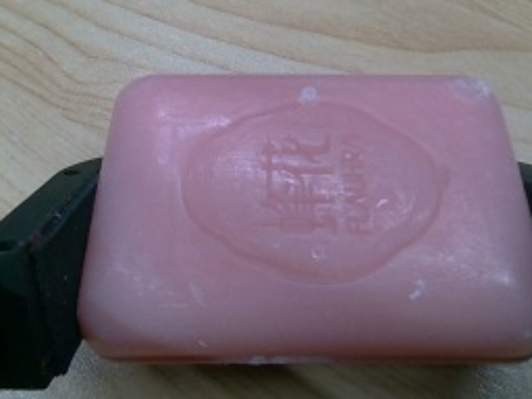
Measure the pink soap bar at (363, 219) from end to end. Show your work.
Real span: about 7.0 cm
Endpoints: (95, 217), (531, 221)
Span in the image = sqrt((531 - 95)^2 + (221 - 217)^2) = 436 px
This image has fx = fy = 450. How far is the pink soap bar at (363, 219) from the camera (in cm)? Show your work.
Depth = focal length * real span / span in the image = 450 * 7.0 / 436 = 7.2 cm
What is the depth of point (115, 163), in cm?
7.5
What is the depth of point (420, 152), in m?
0.07
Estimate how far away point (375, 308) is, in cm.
6.4
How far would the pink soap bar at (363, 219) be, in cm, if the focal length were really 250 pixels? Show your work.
Depth = focal length * real span / span in the image = 250 * 7.0 / 436 = 4.0 cm
